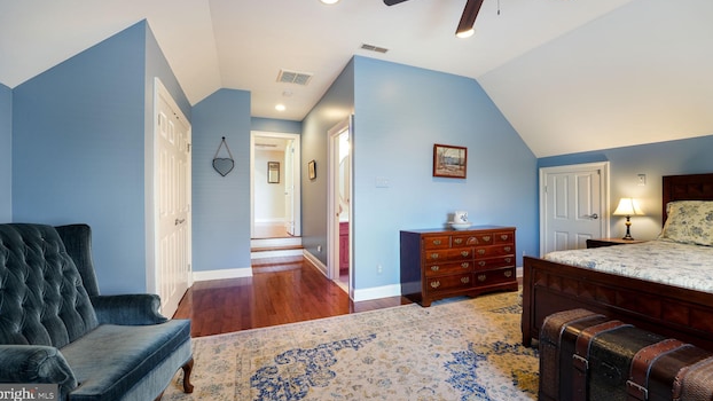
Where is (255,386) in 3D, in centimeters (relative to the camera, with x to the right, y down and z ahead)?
(-60, 110, 179)

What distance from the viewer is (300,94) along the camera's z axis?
443 cm

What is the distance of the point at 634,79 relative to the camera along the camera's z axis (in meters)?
2.93

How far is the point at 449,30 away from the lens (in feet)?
9.10

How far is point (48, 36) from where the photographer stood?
5.66ft

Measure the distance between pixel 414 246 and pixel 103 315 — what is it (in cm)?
250

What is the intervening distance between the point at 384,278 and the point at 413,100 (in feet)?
6.93

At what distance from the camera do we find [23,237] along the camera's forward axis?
150 centimetres

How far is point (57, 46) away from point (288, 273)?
341 centimetres

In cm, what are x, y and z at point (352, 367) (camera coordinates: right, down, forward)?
(-3, 110, 198)

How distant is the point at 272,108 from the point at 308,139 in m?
0.79

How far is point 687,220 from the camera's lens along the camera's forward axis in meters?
2.85

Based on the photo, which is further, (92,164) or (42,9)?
(92,164)

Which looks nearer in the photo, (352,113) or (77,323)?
(77,323)

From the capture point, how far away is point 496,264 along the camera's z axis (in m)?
3.42

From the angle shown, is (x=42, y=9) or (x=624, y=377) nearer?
(x=624, y=377)

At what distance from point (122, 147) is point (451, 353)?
8.86 feet

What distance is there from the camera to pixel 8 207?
1.79m

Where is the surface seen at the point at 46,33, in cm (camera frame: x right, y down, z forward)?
(-177, -95, 171)

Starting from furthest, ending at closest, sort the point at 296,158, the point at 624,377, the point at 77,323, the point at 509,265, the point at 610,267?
1. the point at 296,158
2. the point at 509,265
3. the point at 610,267
4. the point at 77,323
5. the point at 624,377

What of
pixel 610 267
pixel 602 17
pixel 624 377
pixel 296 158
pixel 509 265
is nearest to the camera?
pixel 624 377

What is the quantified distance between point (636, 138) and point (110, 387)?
5.03 metres

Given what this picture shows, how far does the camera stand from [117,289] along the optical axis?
2.04 metres
